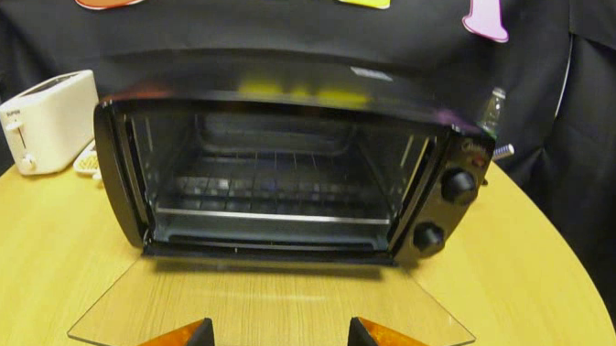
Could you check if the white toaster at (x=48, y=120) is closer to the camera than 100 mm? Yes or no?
No
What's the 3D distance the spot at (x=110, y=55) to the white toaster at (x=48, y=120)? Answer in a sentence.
They're about 292 mm apart.
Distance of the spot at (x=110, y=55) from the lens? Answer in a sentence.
The camera is 504 mm from the spot at (x=110, y=55).
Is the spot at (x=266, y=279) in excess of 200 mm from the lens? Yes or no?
Yes
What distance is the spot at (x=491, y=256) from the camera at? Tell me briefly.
About 319 mm from the camera.
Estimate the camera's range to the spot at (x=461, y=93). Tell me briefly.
Estimated at 669 mm.
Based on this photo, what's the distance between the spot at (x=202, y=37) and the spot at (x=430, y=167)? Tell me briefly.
approx 558 mm
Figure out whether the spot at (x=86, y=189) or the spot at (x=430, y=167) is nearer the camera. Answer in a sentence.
I'd say the spot at (x=430, y=167).
